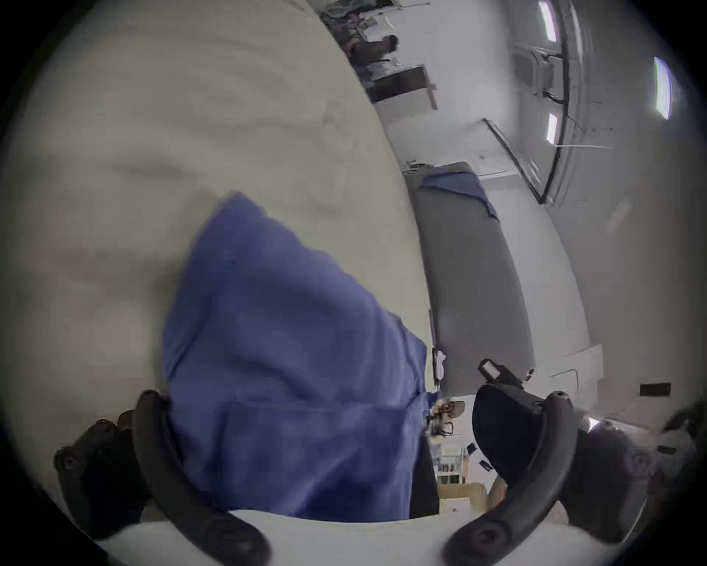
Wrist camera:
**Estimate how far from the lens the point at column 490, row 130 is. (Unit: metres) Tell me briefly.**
The depth is 5.32 metres.

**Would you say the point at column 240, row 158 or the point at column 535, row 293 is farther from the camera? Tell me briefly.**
I'd go with the point at column 535, row 293.

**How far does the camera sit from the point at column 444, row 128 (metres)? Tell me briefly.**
5.70 metres or so.

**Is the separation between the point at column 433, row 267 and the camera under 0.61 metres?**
no

